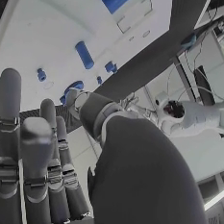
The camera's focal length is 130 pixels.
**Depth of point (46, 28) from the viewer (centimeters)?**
14 centimeters

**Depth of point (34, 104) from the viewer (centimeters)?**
28 centimeters

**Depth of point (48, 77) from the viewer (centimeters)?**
24 centimeters

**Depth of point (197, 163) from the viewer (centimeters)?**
135 centimeters

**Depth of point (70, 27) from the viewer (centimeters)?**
17 centimeters

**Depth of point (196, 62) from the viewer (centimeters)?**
127 centimeters

